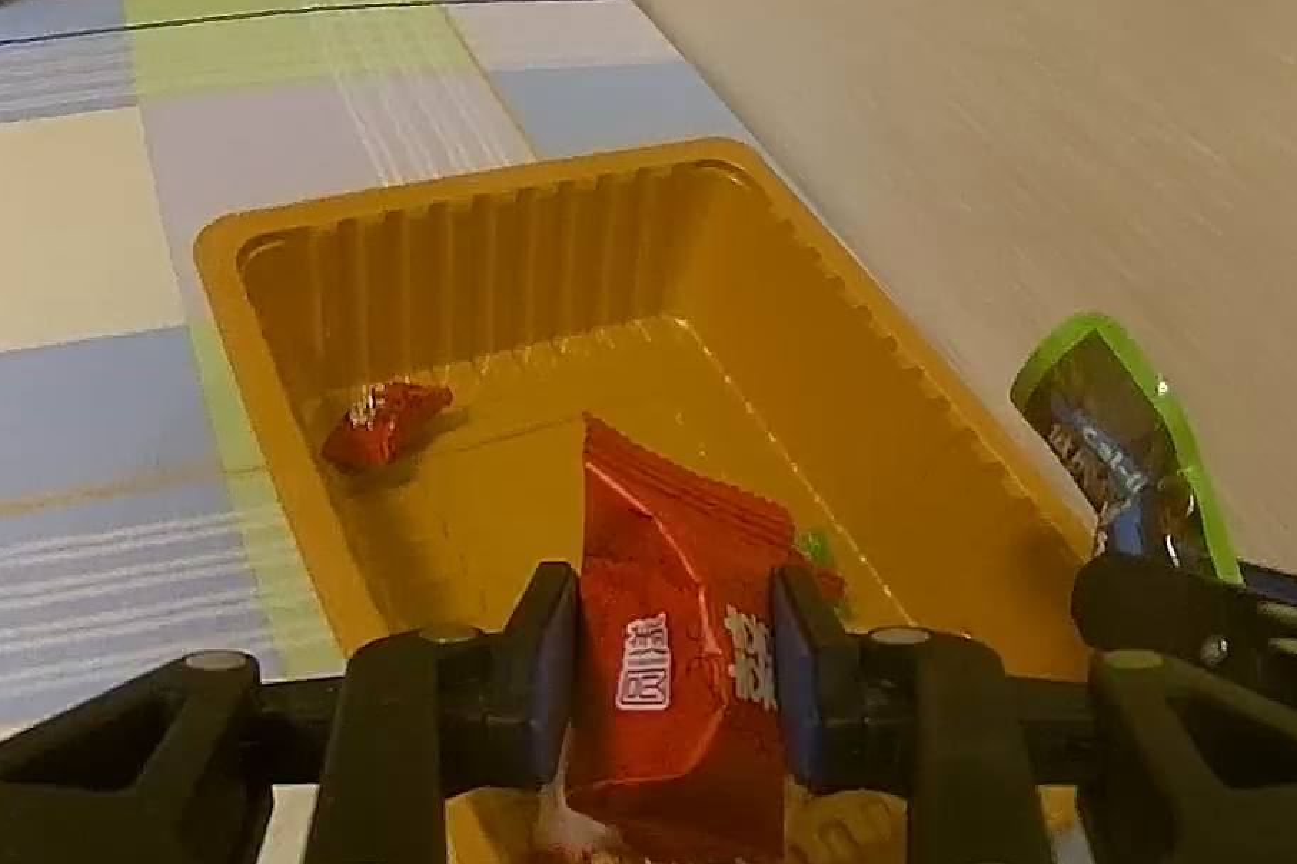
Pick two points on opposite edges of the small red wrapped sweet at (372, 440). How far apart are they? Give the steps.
Physical size ≈ 4.1 cm
Opposite edges: (340, 473), (429, 384)
Size in pixels = √((429 - 340)² + (473 - 384)²) = 126 px
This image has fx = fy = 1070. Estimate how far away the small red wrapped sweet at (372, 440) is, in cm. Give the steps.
Distance from the camera = focal length × physical size / size in pixels = 1070 × 4.1 / 126 = 34.8 cm
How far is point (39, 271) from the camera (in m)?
0.362
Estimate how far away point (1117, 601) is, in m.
0.182
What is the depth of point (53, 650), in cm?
26.4
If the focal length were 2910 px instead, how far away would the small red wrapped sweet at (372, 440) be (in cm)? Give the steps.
Distance from the camera = focal length × physical size / size in pixels = 2910 × 4.1 / 126 = 94.7 cm
